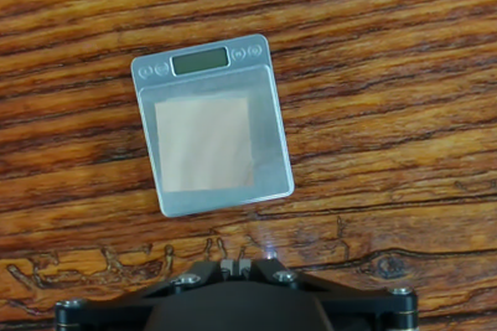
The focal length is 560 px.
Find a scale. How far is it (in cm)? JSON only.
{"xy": [206, 87], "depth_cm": 42.3}
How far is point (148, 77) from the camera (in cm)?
42.4
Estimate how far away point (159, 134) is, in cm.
42.7
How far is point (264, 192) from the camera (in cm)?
43.1
